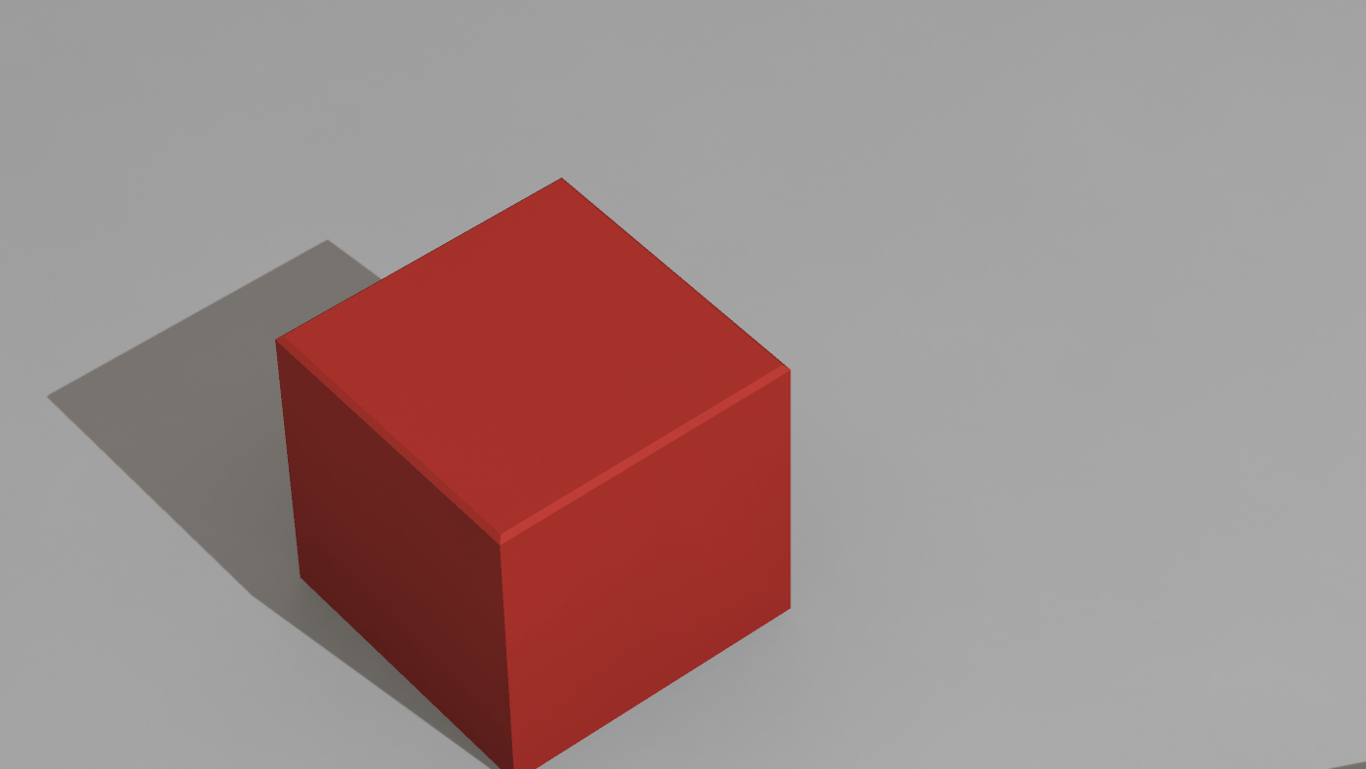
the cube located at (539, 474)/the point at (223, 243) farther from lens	The point at (223, 243).
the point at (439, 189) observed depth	79 centimeters.
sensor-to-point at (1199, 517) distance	74 centimeters.
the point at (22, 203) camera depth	79 centimeters.
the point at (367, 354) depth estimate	69 centimeters.
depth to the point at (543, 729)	70 centimeters.
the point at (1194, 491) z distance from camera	74 centimeters.
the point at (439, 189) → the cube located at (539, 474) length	12 centimeters.
